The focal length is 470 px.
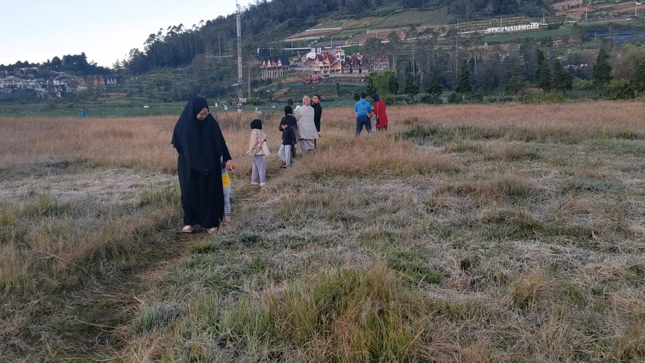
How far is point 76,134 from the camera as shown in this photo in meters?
17.4

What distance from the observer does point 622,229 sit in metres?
4.97

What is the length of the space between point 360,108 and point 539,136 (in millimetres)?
4798

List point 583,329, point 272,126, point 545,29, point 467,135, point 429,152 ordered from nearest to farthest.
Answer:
1. point 583,329
2. point 429,152
3. point 467,135
4. point 272,126
5. point 545,29

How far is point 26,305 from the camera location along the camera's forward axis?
363 centimetres

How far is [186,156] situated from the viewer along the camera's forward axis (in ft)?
18.6

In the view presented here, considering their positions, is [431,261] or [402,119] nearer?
[431,261]

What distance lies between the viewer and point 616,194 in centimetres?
648

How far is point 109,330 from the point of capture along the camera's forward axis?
3408 millimetres

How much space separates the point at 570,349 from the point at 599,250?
2086mm

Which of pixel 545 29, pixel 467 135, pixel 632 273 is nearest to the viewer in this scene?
pixel 632 273

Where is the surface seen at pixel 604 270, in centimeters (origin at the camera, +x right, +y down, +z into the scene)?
(234, 74, 392)

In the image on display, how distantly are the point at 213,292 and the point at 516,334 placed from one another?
2.21 metres

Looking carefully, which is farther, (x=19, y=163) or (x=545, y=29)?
(x=545, y=29)

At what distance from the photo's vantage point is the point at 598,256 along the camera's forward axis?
4.28 meters

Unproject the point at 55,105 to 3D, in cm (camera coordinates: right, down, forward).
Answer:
(-2970, -849, 5266)

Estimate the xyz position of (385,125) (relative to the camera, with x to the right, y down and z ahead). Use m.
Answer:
(1.77, -1.57, 13.35)

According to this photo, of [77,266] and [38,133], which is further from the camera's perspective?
[38,133]

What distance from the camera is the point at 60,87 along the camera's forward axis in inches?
2837

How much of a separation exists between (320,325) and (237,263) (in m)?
1.53

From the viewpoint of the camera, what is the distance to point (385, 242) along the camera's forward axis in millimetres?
4730

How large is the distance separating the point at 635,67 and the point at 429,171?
3449cm

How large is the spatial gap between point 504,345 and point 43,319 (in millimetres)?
3239
